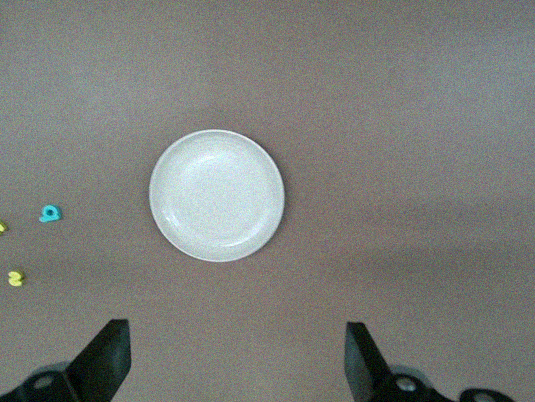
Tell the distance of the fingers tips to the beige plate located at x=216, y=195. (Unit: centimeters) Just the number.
40.6
